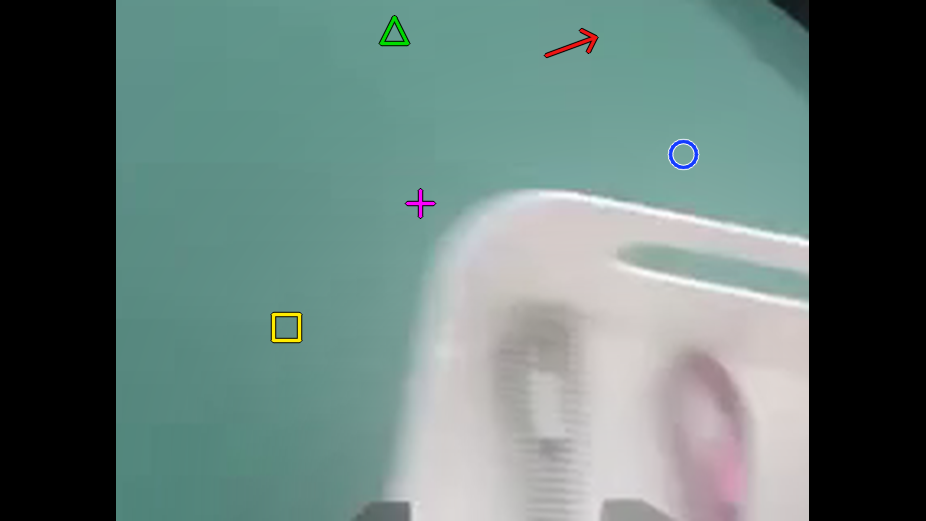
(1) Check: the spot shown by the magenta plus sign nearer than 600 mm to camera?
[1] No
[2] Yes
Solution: [2] Yes
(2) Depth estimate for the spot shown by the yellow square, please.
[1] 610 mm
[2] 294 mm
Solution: [2] 294 mm
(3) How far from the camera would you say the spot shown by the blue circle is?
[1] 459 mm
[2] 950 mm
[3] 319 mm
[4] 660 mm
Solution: [3] 319 mm
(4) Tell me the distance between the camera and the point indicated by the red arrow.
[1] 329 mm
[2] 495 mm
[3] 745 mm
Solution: [1] 329 mm
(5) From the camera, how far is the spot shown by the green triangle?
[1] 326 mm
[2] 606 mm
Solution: [1] 326 mm
